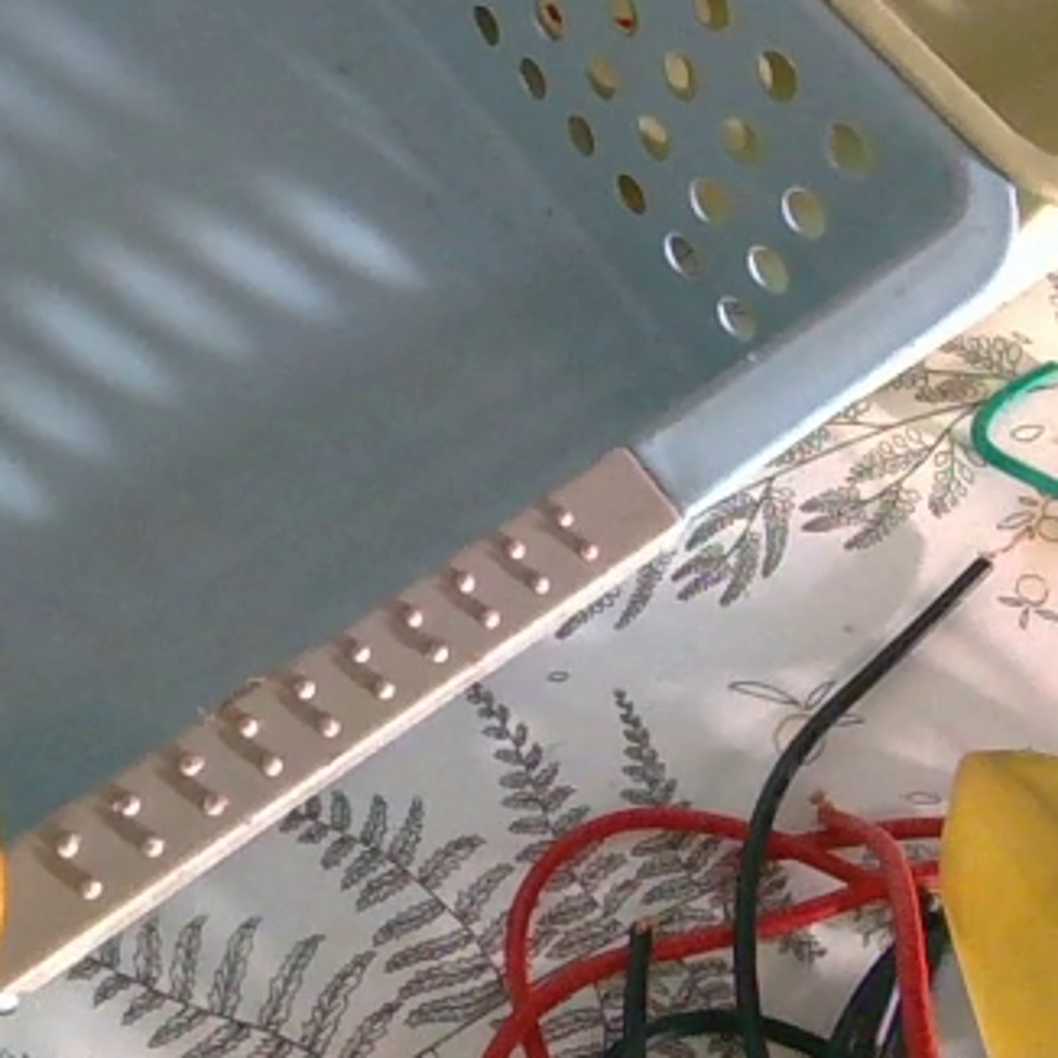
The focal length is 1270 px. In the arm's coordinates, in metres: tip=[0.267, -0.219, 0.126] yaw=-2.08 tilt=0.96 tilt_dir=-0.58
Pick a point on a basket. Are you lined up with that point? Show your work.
Basket: at (105, 150)
Where the gripper would land if lowered vertically: (398, 945)
Offset right in the image ≈ -0.057 m
Offset up in the image ≈ 0.140 m
Image right, in the arm's axes = (cos(yaw), sin(yaw)) = (cos(-2.08), sin(-2.08)) = (-0.487, -0.873)
Image up, in the arm's axes = (-sin(yaw), cos(yaw)) = (0.873, -0.487)
Move = offset right · image right + offset up · image up = -0.057 · (-0.487, -0.873) + 0.140 · (0.873, -0.487) = (0.150, -0.018) m
Target = tip + move = (0.267, -0.219) + (0.150, -0.018) = (0.417, -0.237) m
Length of the move = √(0.150² + (-0.018)²) = 0.151 m
Lined up (within 0.02 m)? 0.151 ≥ 0.02, so no
